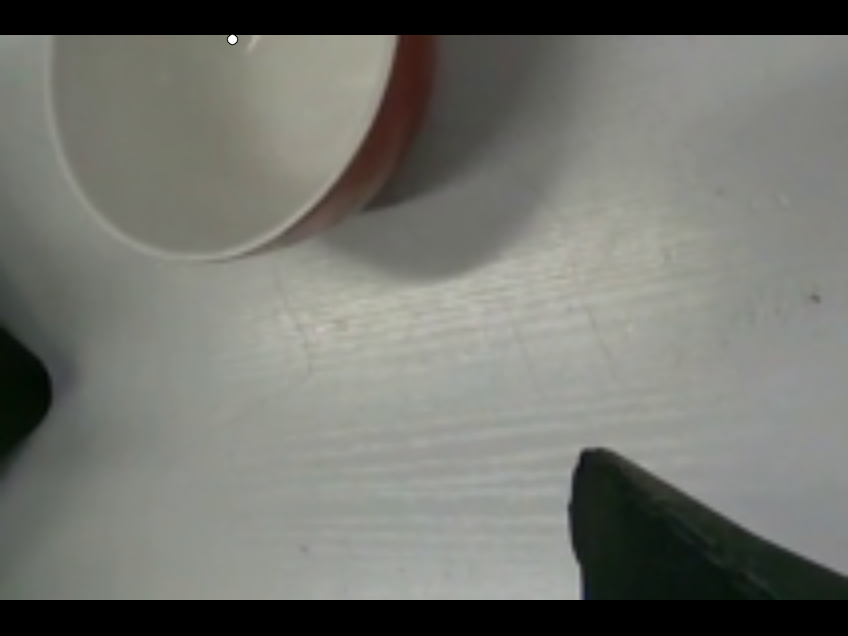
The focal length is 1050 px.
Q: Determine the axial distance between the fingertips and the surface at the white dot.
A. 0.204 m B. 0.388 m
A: A.
